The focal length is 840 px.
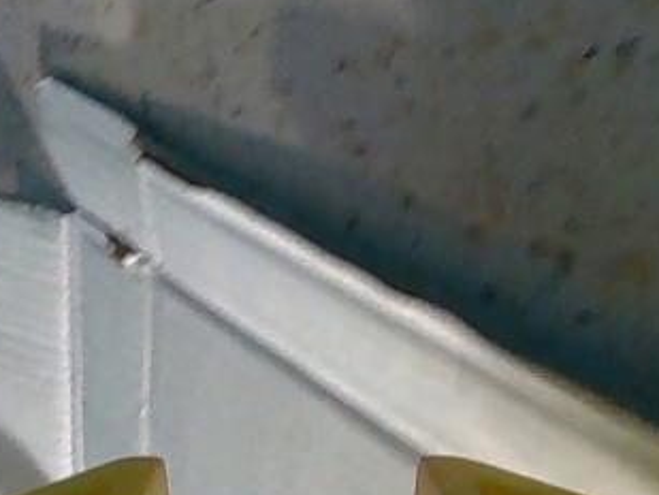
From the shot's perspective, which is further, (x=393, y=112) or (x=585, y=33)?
(x=393, y=112)

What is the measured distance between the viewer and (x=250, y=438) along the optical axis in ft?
0.509

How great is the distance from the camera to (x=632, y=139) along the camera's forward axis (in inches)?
3.48

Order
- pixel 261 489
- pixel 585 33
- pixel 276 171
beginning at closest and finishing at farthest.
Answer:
1. pixel 585 33
2. pixel 276 171
3. pixel 261 489

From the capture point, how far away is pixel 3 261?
0.214m

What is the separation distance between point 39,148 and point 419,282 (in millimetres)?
116

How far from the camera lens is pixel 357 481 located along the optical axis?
135mm

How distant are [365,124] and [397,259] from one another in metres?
0.019

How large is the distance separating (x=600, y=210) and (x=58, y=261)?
0.138m

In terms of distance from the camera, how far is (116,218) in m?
0.173

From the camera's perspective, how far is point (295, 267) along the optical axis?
131 mm

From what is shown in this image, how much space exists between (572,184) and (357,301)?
3.8 centimetres

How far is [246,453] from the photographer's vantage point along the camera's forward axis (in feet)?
0.514

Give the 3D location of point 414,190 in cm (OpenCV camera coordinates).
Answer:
(1.1, -0.8, 11.2)

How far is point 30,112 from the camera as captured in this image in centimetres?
19.3

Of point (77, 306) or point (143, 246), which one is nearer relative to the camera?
point (143, 246)

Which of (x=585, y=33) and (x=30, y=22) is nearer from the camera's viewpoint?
(x=585, y=33)

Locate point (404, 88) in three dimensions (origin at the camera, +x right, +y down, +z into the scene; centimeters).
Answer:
(1.0, -2.1, 10.9)

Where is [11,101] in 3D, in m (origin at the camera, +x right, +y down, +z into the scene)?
(-0.078, -0.036, 0.199)

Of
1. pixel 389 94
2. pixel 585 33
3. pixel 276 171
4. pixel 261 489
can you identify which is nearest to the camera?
pixel 585 33

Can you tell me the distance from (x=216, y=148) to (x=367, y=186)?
0.116ft

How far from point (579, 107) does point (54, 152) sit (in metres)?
0.131

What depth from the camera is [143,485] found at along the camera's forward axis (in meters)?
0.082
